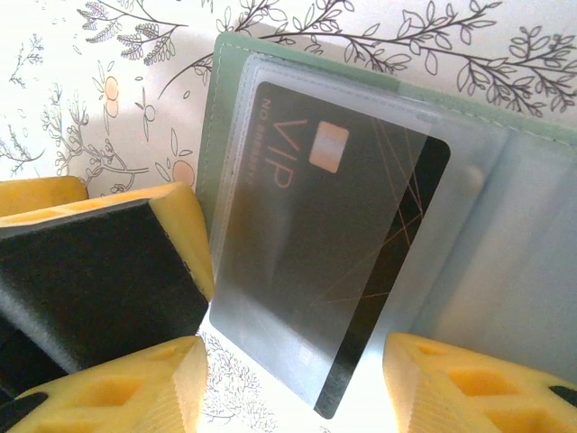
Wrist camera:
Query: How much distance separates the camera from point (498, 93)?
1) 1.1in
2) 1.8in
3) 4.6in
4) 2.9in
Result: 4) 2.9in
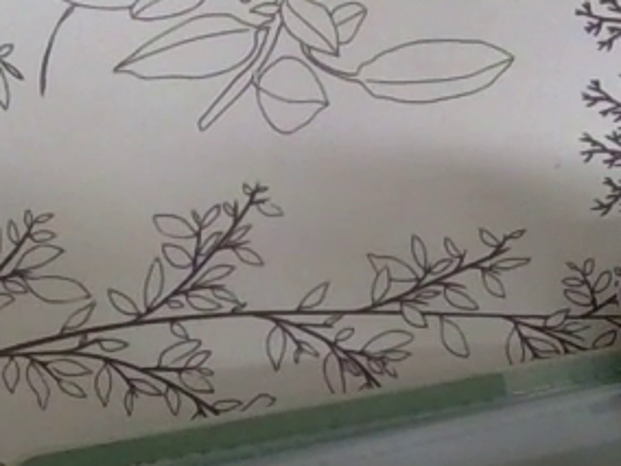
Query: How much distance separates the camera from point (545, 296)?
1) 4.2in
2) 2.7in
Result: 1) 4.2in
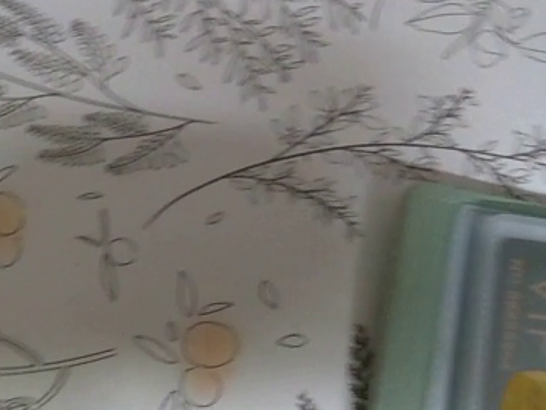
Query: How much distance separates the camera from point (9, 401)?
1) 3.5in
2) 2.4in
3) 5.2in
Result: 3) 5.2in
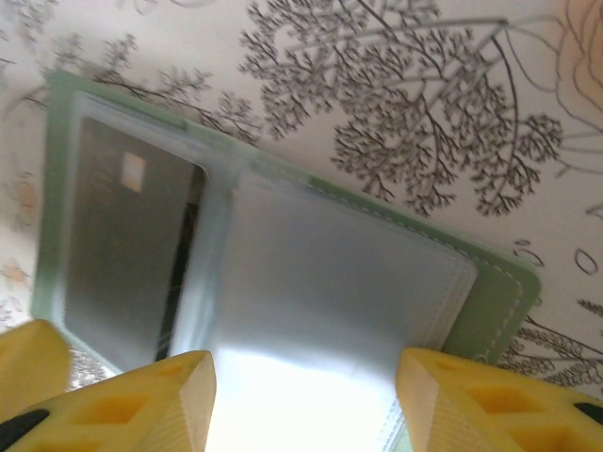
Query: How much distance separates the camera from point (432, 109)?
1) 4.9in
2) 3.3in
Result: 2) 3.3in
